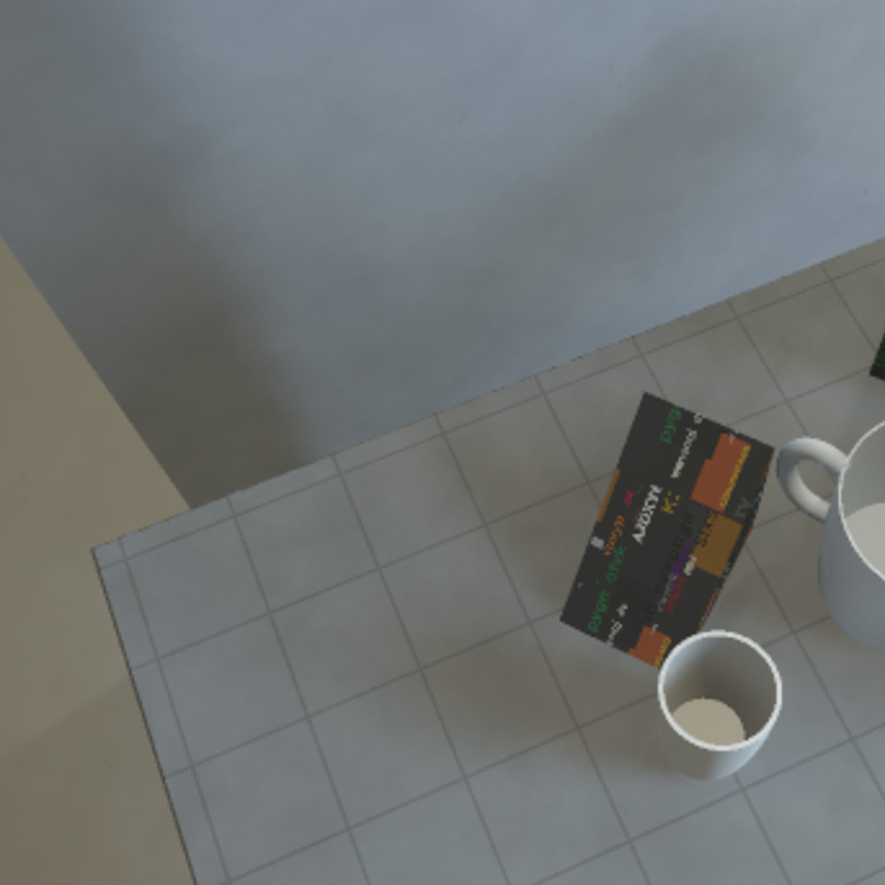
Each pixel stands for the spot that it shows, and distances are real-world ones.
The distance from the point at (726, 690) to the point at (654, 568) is 6.4 cm.
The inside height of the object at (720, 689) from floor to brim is 7.5 cm.
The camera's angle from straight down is 28°.
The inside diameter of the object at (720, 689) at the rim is 4.6 cm.
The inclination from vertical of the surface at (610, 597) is 45°.
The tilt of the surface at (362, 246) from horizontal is 90°.
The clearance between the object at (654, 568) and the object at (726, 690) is 1.1 cm.
